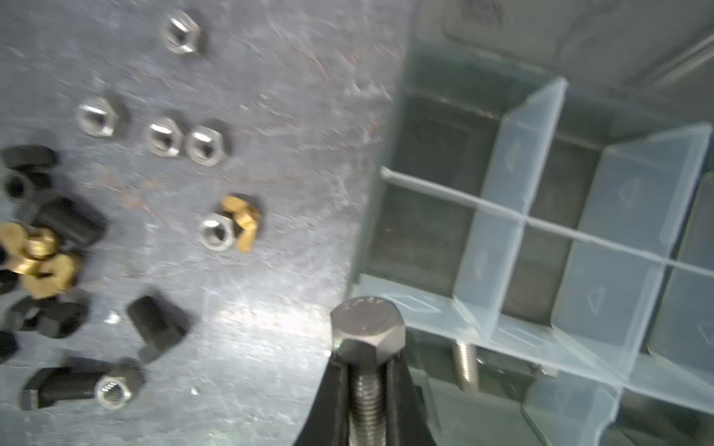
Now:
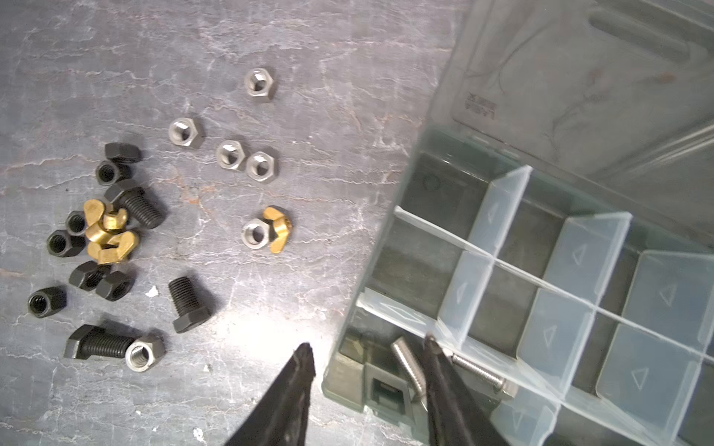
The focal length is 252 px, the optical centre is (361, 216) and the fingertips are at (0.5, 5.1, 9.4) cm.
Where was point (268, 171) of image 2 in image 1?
[216, 150]
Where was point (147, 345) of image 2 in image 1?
[119, 380]
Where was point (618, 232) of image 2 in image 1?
[692, 155]
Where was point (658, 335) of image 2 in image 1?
out of view
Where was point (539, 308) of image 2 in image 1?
[577, 265]
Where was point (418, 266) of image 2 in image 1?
[422, 237]
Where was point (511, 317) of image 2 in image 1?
[541, 281]
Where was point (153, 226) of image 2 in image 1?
[90, 243]
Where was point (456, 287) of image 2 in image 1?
[474, 257]
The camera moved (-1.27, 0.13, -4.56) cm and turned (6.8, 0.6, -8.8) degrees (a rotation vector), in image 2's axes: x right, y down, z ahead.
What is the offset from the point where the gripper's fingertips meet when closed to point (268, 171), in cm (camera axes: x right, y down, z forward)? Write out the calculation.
Match in image 1: (216, 150)
Lens distortion: small
Without the rotation = (216, 150) rotated by (-6.8, -0.6, 8.8) degrees = (226, 160)
Shift in x = 226 - 268 = -42 px
Pixels from centre = 226 - 361 = -135 px
Depth = (focal length * move right - pixels from centre * move ahead) / shift = (252 * (-1.27) - (-135) * (-4.56)) / (-42) = (-320.04 - 615.6) / (-42) = -935.64 / (-42) = 22.3 cm
Right of the camera: about -8.2 cm
Down from the camera: about -3.8 cm
From the fingertips = (right, down, depth) - fingertips = (-8.2, -3.8, 22.3) - (0.5, 5.1, 9.4) = (-8.7, -8.9, 12.9) cm
Between the fingers? no
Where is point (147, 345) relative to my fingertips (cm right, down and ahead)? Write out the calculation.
Match in image 1: (119, 380)
Lens distortion: small
Without the rotation = (119, 380) rotated by (-6.8, -0.6, 8.8) degrees = (67, 384)
Shift in x = 67 - 147 = -80 px
Pixels from centre = 67 - 361 = -294 px
Depth = (focal length * move right - pixels from centre * move ahead) / shift = (252 * (-1.27) - (-294) * (-4.56)) / (-80) = (-320.04 - 1340.64) / (-80) = -1660.68 / (-80) = 20.8 cm
Right of the camera: about -17.7 cm
Down from the camera: about 10.0 cm
From the fingertips = (right, down, depth) - fingertips = (-17.7, 10.0, 20.8) - (0.5, 5.1, 9.4) = (-18.2, 4.9, 11.4) cm
Between the fingers? no
